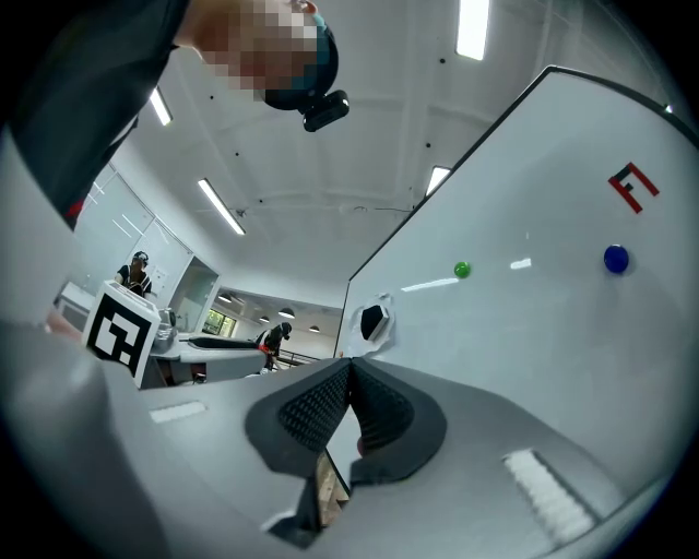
- is point (316, 156) closer than 10 ft to the camera
(yes/no)
- yes
- is point (217, 240) closer than 20 ft to the camera
(yes/no)
- yes
- is point (440, 347) closer than 1.9 ft to the camera
(yes/no)
- yes
- is point (249, 141) closer than 16 ft to the camera
(yes/no)
- yes
